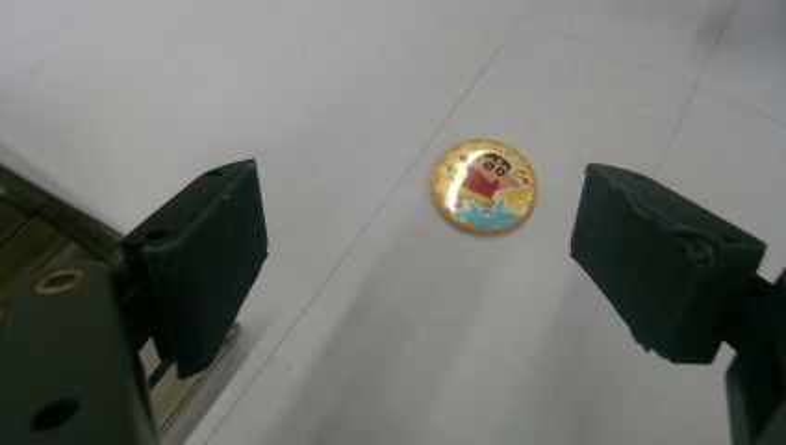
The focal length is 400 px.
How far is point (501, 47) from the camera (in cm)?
21.1
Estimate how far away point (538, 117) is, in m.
0.191
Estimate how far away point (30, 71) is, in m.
0.211
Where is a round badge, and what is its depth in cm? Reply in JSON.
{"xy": [484, 186], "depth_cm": 16.9}
